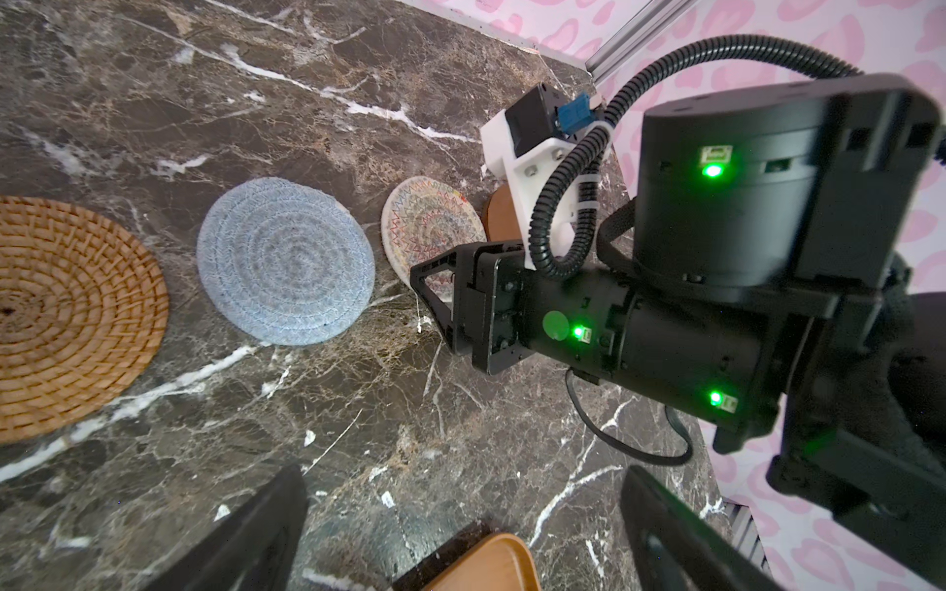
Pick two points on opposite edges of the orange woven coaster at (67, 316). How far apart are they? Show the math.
Real span ≈ 9.8 cm
Edge pixels: (84, 209), (84, 416)
Apparent span = 416 - 209 = 207 px
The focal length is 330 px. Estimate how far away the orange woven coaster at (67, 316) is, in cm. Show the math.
Depth = focal length · real span / apparent span = 330 · 9.8 / 207 = 15.6 cm
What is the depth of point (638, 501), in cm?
8.5
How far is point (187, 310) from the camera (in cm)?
19.0
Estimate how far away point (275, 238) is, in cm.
21.7
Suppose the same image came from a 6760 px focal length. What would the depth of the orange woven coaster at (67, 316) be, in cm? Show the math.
Depth = focal length · real span / apparent span = 6760 · 9.8 / 207 = 320.0 cm
